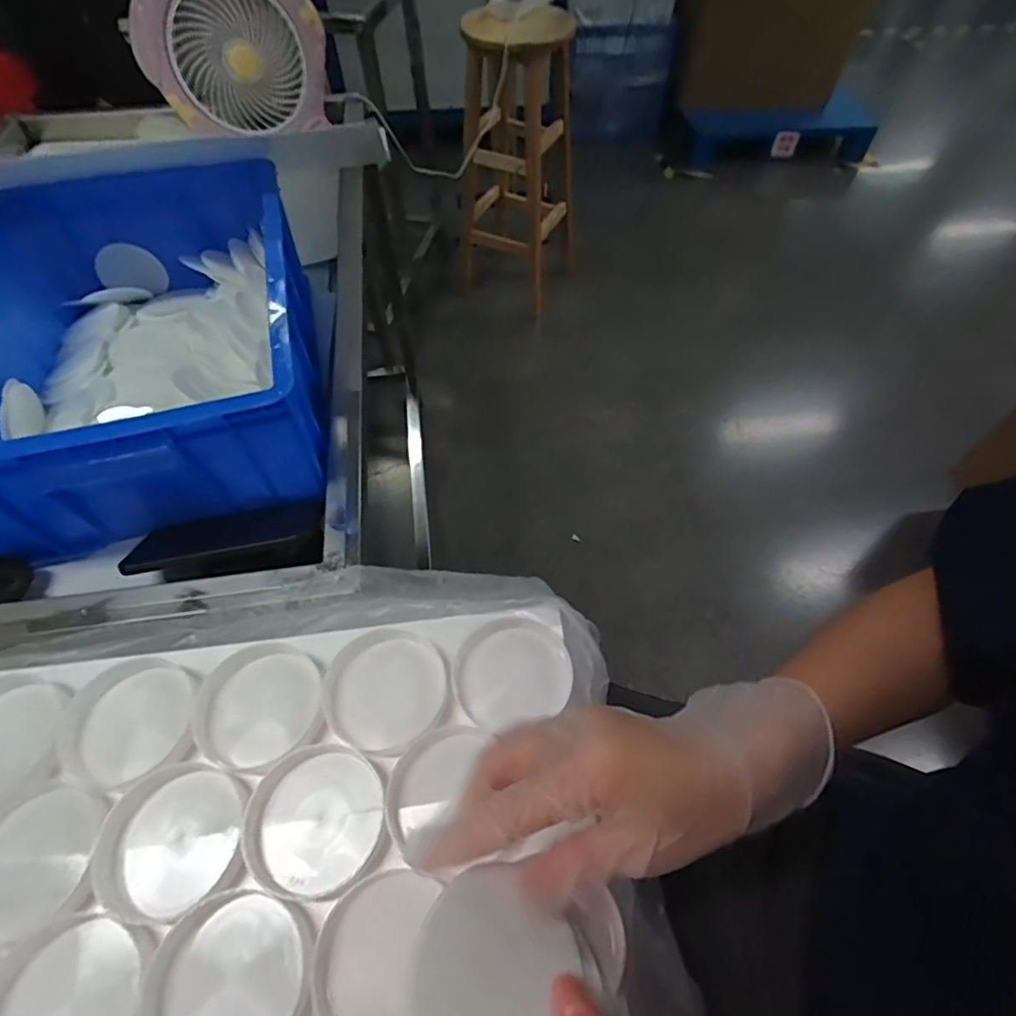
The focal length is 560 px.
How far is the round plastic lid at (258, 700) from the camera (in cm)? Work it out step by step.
Edge pixels: (258, 645), (258, 773)
Real span: about 8.2 cm
Span in the image = 773 - 645 = 128 px
Distance = focal length * real span / span in the image = 560 * 8.2 / 128 = 35.9 cm
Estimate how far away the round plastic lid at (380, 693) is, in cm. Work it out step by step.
Edge pixels: (387, 628), (387, 757)
Real span: about 8.4 cm
Span in the image = 757 - 628 = 129 px
Distance = focal length * real span / span in the image = 560 * 8.4 / 129 = 36.5 cm
